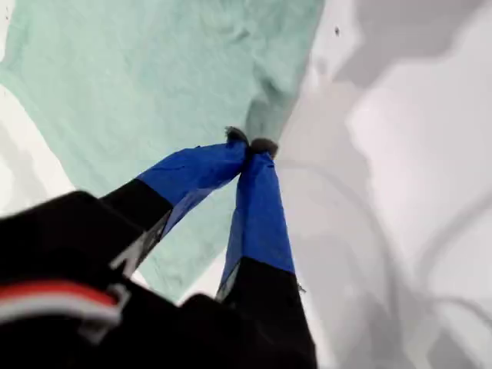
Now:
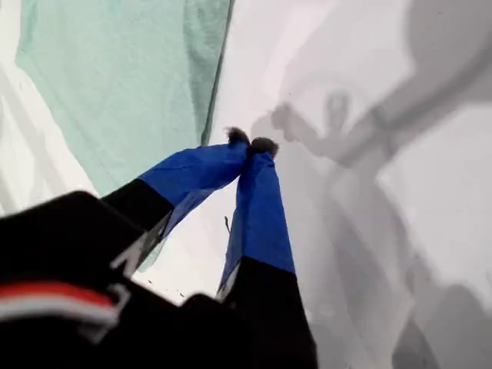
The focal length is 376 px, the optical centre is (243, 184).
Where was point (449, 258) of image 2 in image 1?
[475, 347]
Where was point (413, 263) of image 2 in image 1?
[445, 345]
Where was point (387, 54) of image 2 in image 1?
[449, 196]
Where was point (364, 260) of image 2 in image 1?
[403, 335]
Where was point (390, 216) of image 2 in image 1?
[431, 308]
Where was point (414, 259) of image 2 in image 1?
[447, 342]
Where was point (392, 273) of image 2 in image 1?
[426, 348]
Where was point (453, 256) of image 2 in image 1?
[479, 346]
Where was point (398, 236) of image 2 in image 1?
[436, 324]
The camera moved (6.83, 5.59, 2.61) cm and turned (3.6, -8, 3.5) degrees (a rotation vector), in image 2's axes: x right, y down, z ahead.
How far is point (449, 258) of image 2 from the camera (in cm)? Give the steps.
In image 1: (475, 347)
Lens distortion: small
Without the rotation = (475, 347) rotated by (-3.6, 8, -3.5) degrees = (576, 377)
Parallax in x = 576 - 449 = 127 px
Pixels from centre = 576 - 243 = 333 px
Depth = (focal length · move right - pixels from centre · move ahead) / parallax = (376 · 6.83 - 333 · 2.61) / 127 = (2568.08 - 869.13) / 127 = 1698.95 / 127 = 13.4 cm
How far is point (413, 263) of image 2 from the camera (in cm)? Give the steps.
In image 1: (445, 345)
Lens distortion: small
Without the rotation = (445, 345) rotated by (-3.6, 8, -3.5) degrees = (538, 375)
Parallax in x = 538 - 413 = 125 px
Pixels from centre = 538 - 243 = 295 px
Depth = (focal length · move right - pixels from centre · move ahead) / parallax = (376 · 6.83 - 295 · 2.61) / 125 = (2568.08 - 769.95) / 125 = 1798.13 / 125 = 14.4 cm
